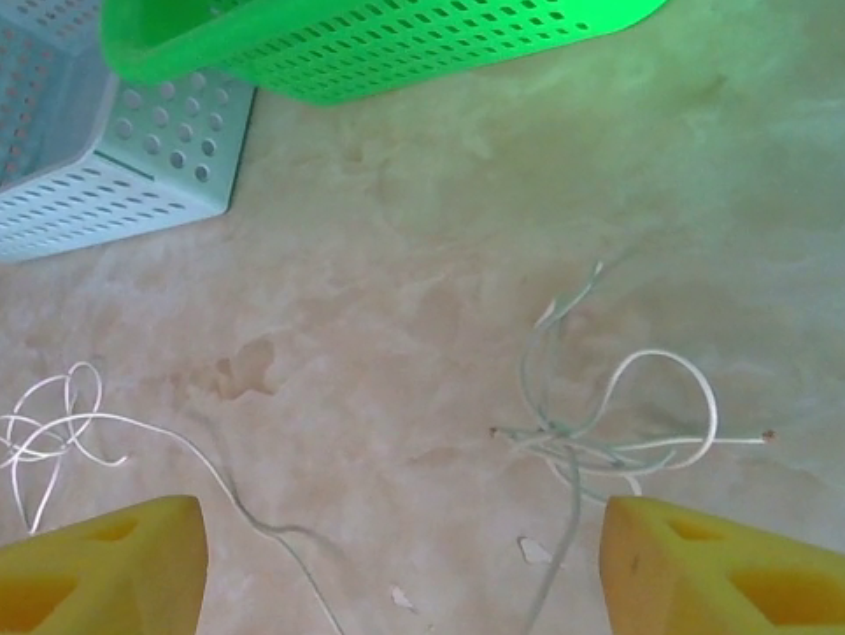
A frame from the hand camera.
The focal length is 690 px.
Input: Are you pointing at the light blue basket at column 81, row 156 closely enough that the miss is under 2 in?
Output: nope
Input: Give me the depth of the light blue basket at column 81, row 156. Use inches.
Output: 11.8 in
